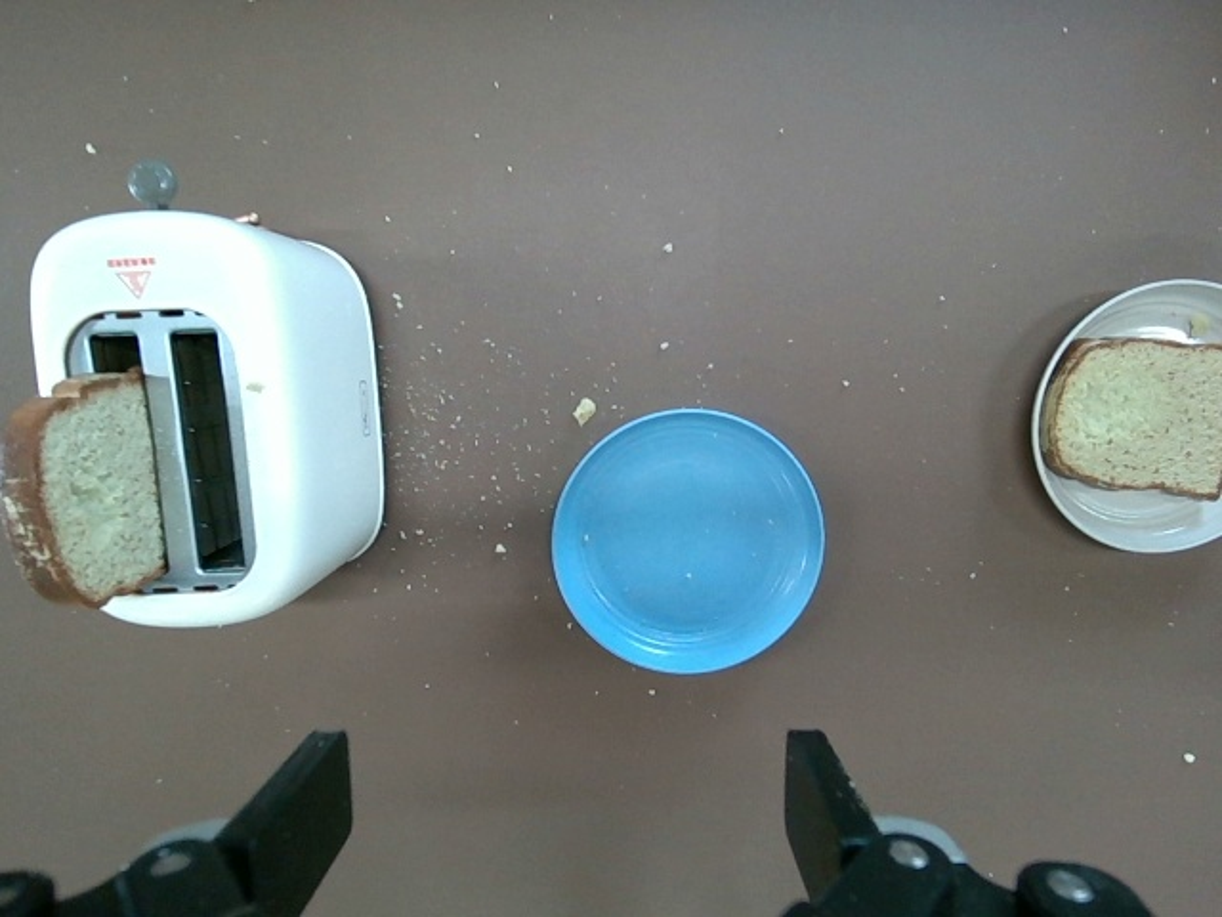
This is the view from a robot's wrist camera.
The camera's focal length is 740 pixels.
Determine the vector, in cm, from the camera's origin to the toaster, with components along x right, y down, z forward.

[-19.0, -7.3, 37.4]

